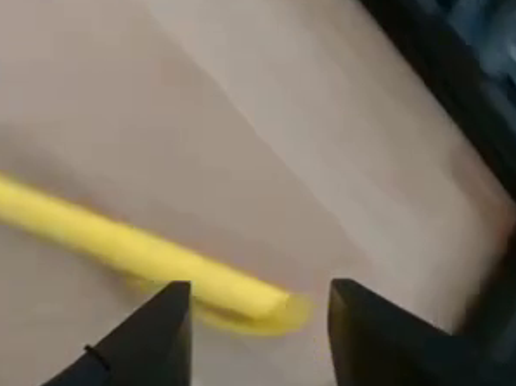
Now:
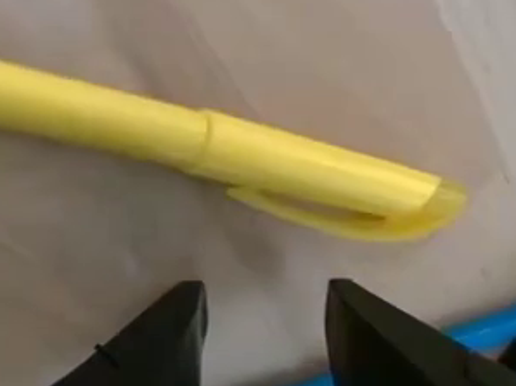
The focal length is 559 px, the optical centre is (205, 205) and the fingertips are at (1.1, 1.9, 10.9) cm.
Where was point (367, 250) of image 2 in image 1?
[244, 342]
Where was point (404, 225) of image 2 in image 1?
[266, 325]
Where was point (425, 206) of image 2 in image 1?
[275, 312]
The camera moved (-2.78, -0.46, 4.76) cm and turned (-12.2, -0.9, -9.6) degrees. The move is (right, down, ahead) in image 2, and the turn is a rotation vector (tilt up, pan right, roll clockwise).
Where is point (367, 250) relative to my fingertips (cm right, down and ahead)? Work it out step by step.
Match in image 1: (244, 342)
Lens distortion: small
Without the rotation = (244, 342) rotated by (12.2, 0.9, 9.6) degrees = (239, 226)
Parallax in x = 239 − 367 = -128 px
Pixels from centre = 239 − 205 = 34 px
Depth = (focal length × move right − pixels from centre × move ahead) ÷ parallax = (559 × (-2.78) − 34 × 4.76) ÷ (-128) = (-1554.02 − 161.84) ÷ (-128) = -1715.86 ÷ (-128) = 13.4 cm
Right of the camera = (x − centre x) × depth ÷ focal length = (367 − 205) × 13.4 ÷ 559 = 3.9 cm
Down from the camera = (y − centre y) × depth ÷ focal length = (250 − 205) × 13.4 ÷ 559 = 1.1 cm
From the fingertips = (right, down, depth) − fingertips = (3.9, 1.1, 13.4) − (1.1, 1.9, 10.9) = (2.8, -0.8, 2.5) cm
If I closed now, would that point be between the fingertips? no
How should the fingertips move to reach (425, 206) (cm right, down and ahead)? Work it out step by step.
Match in image 1: (275, 312)
Lens distortion: small
Without the rotation = (275, 312) rotated by (12.2, 0.9, 9.6) degrees = (274, 203)
Parallax in x = 274 − 425 = -151 px
Pixels from centre = 274 − 205 = 69 px
Depth = (focal length × move right − pixels from centre × move ahead) ÷ parallax = (559 × (-2.78) − 69 × 4.76) ÷ (-151) = (-1554.02 − 328.44) ÷ (-151) = -1882.46 ÷ (-151) = 12.5 cm
Right of the camera = (x − centre x) × depth ÷ focal length = (425 − 205) × 12.5 ÷ 559 = 4.9 cm
Down from the camera = (y − centre y) × depth ÷ focal length = (206 − 205) × 12.5 ÷ 559 = 0.0 cm
From the fingertips = (right, down, depth) − fingertips = (4.9, 0.0, 12.5) − (1.1, 1.9, 10.9) = (3.8, -1.9, 1.6) cm
If I closed now, would that point be between the fingertips? no
